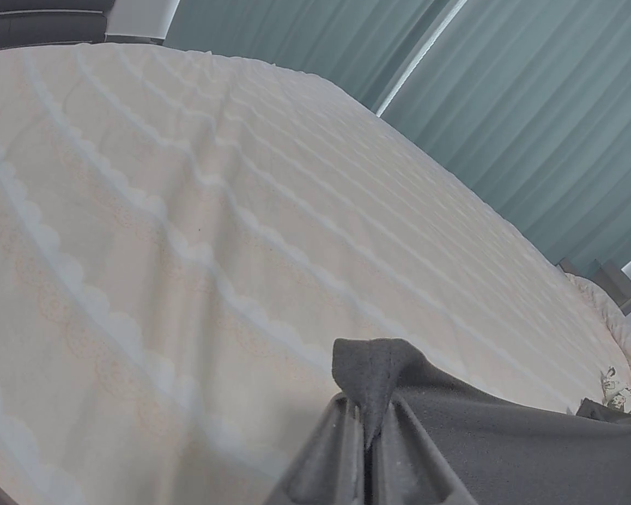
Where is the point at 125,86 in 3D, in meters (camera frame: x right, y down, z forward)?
(-0.259, -0.214, 0.312)

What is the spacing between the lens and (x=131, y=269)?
0.169 m

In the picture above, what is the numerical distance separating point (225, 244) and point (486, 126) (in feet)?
4.923

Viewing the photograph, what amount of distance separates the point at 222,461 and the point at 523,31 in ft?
5.725

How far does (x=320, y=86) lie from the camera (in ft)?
2.937

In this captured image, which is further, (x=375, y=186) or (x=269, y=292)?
(x=375, y=186)

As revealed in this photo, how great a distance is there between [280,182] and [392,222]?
179mm

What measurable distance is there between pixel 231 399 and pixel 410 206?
45.2 cm

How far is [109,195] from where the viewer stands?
0.198m

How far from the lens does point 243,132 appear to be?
374mm

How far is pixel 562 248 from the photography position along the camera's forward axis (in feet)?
4.321

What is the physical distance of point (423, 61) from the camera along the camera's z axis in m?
1.180

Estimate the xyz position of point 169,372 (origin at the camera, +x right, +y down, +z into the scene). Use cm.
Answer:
(-8.0, 6.4, 14.1)

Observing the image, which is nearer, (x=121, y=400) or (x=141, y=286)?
(x=121, y=400)

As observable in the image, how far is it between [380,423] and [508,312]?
1.503 ft

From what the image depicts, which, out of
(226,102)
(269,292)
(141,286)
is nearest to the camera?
(141,286)

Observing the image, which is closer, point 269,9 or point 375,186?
point 375,186

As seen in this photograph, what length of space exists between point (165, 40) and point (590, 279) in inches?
129.18

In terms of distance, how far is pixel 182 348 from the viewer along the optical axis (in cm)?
15.3

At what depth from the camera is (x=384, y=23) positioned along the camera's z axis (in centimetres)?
117.2

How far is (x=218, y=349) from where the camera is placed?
0.543 feet

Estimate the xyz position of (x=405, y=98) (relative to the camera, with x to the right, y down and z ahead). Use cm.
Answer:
(44.3, -80.7, 130.4)

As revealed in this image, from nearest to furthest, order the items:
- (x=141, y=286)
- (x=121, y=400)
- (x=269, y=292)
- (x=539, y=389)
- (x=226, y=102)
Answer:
1. (x=121, y=400)
2. (x=141, y=286)
3. (x=269, y=292)
4. (x=539, y=389)
5. (x=226, y=102)
